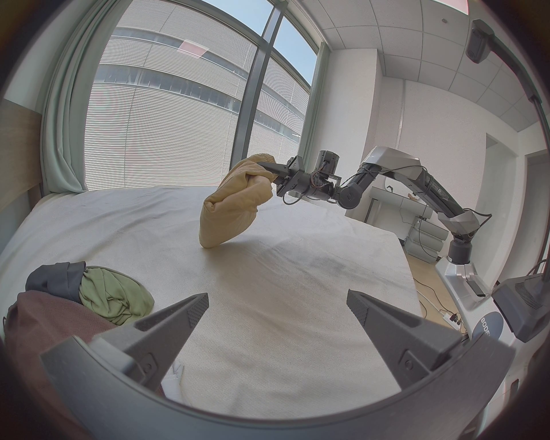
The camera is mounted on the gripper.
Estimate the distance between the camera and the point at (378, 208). approx. 2.192 meters
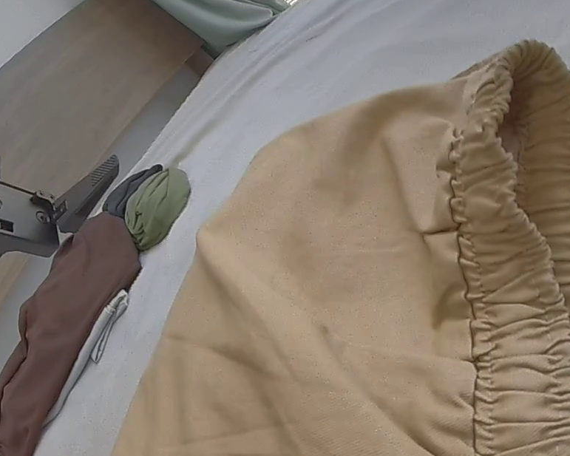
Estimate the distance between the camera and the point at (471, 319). approx. 0.105 meters
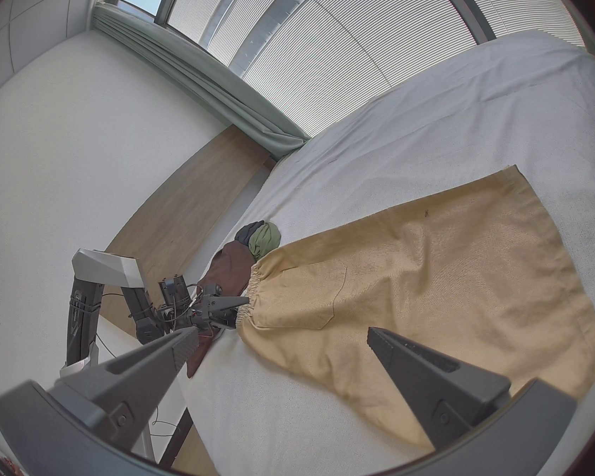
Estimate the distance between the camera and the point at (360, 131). approx. 0.623 meters
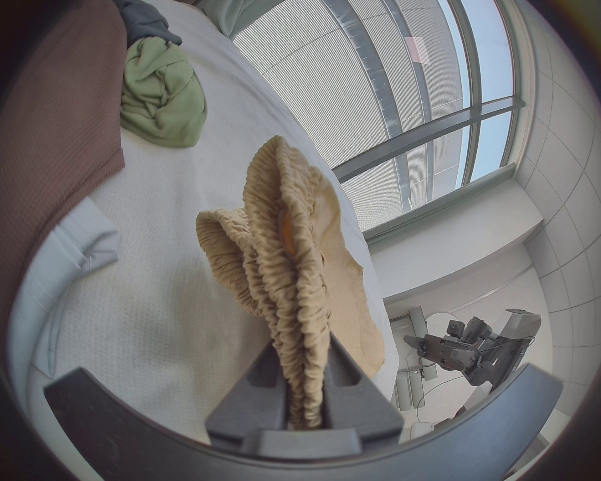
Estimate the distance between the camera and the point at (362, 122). approx. 1.048 meters
